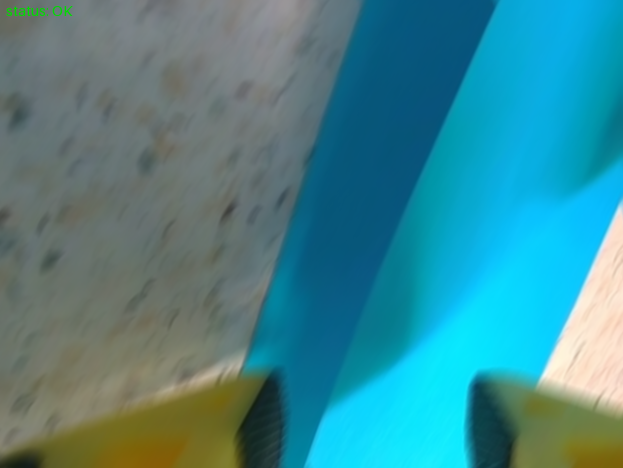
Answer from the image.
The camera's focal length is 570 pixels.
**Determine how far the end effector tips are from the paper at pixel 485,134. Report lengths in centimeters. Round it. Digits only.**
5

